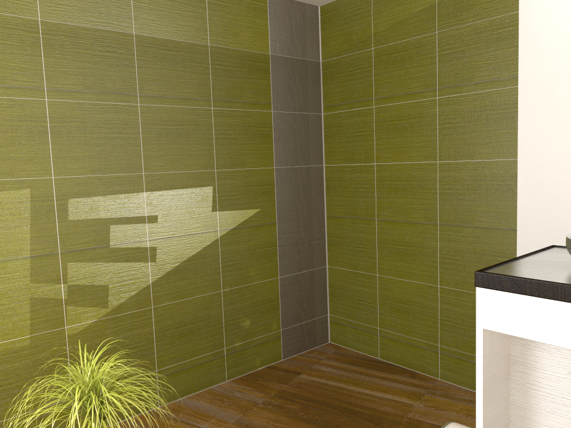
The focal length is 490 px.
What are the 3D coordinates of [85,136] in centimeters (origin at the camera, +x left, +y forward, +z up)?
(112, 278, 44)

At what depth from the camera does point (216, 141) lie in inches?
132

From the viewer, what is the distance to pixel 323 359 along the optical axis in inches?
151

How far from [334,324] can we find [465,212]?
5.08 ft

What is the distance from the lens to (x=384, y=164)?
141 inches

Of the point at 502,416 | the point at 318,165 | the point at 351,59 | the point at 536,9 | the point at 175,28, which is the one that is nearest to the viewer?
the point at 502,416

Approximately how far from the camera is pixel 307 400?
3181mm

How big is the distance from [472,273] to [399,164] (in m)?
0.89

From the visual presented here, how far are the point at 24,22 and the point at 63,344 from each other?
1.73 metres

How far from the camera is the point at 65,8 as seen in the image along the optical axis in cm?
268

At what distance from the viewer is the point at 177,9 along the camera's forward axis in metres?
3.11

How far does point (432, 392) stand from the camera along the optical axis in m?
3.24

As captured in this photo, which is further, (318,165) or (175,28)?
(318,165)

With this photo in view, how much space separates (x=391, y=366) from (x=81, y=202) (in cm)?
244

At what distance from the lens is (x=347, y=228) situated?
12.9 ft

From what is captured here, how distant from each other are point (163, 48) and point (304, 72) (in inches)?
47.0

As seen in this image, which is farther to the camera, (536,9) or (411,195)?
(411,195)

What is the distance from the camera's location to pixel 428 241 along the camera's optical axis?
337 cm

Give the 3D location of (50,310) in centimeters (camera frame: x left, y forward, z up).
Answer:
(129, 271, -53)

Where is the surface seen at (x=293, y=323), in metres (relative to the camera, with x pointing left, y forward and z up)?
(-0.06, 3.90, -0.87)

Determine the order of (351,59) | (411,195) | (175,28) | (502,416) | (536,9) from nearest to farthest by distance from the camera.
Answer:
1. (502,416)
2. (536,9)
3. (175,28)
4. (411,195)
5. (351,59)

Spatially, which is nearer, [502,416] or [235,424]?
[502,416]

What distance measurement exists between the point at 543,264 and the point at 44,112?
248 cm
